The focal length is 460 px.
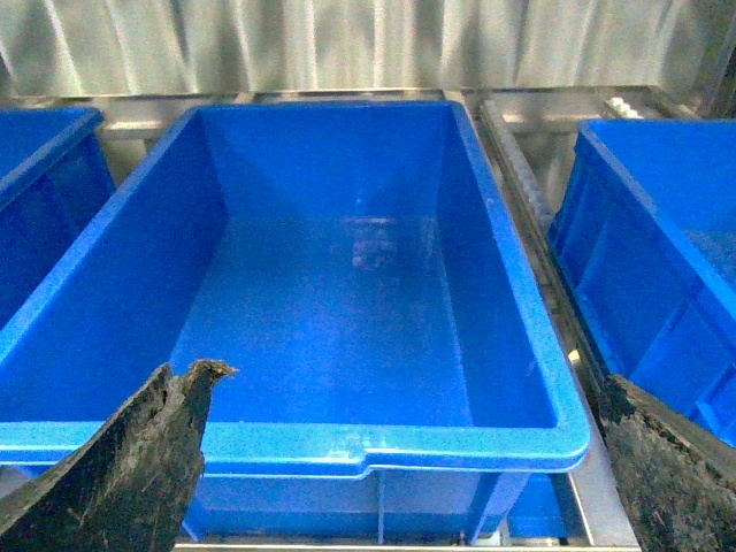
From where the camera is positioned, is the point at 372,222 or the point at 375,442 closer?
the point at 375,442

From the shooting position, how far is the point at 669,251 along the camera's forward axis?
37.2 cm

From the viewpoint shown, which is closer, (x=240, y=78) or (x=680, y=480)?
(x=680, y=480)

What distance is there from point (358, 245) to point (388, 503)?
16.40 inches

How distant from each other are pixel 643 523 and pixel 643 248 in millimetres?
398

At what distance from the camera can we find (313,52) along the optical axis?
104.5 centimetres

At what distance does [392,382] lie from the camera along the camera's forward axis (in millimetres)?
475

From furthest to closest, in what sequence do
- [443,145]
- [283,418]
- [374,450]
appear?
[443,145]
[283,418]
[374,450]

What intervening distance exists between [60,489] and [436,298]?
0.524 meters

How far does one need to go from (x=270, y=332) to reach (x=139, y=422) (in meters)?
0.459

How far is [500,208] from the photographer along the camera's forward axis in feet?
1.350

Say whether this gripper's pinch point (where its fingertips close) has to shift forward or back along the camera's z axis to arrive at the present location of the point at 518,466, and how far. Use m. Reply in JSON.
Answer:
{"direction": "forward", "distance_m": 0.131}

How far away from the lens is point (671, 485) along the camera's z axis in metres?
0.077

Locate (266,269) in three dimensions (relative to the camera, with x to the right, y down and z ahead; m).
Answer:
(-0.138, -0.016, 0.620)

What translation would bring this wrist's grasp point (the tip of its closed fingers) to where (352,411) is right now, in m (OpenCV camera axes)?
(-0.024, 0.105, 0.348)

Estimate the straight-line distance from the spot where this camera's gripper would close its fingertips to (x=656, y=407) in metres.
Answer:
0.049

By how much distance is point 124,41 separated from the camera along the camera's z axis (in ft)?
3.386

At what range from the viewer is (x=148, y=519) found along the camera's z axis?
0.256ft

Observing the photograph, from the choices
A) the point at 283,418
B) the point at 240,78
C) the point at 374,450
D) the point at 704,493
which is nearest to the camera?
the point at 704,493

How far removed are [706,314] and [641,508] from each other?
12.70 inches

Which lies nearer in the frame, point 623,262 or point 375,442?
point 375,442

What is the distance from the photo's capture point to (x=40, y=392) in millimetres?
299

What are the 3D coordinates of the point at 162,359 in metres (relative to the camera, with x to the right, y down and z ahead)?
(-0.217, 0.082, 0.480)

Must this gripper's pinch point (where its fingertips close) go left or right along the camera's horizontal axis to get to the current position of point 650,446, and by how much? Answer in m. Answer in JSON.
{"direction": "right", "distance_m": 0.043}

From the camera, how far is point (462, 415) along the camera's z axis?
17.38 inches

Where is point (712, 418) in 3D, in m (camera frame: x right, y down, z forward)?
(0.253, 0.101, 0.334)

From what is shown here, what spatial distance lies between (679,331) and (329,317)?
1.144ft
